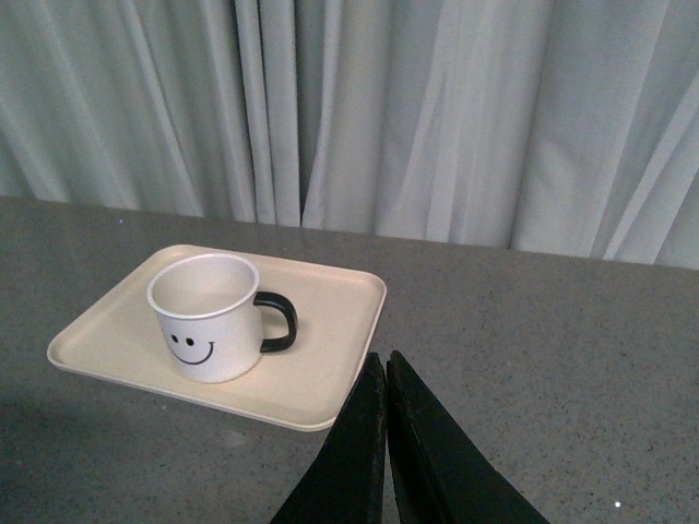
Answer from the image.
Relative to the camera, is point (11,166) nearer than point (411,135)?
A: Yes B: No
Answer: B
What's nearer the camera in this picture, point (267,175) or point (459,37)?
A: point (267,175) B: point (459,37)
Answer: B
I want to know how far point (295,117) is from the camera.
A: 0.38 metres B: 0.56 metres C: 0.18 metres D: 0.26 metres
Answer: B
